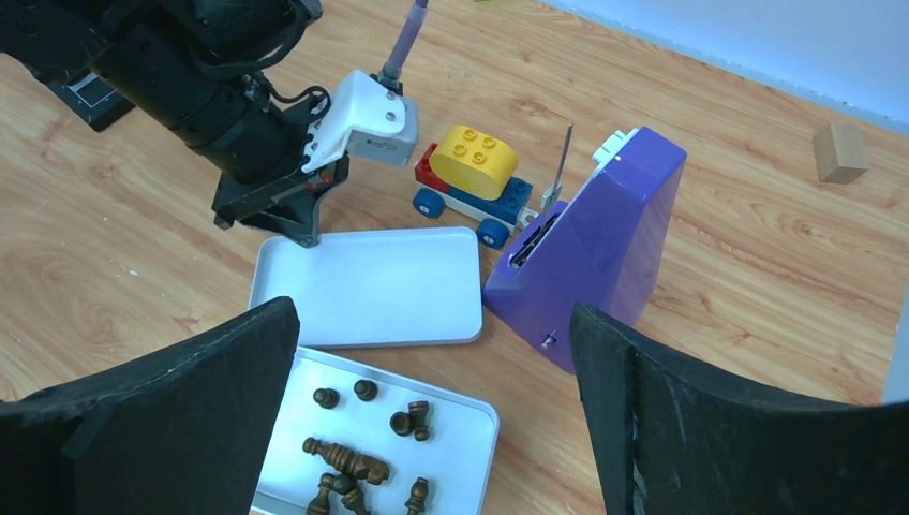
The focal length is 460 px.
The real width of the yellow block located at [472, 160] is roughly 6 centimeters.
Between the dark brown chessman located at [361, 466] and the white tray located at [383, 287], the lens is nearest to the dark brown chessman.
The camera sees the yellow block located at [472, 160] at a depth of 34 centimeters.
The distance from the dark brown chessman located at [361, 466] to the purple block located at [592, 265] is 21 centimeters.
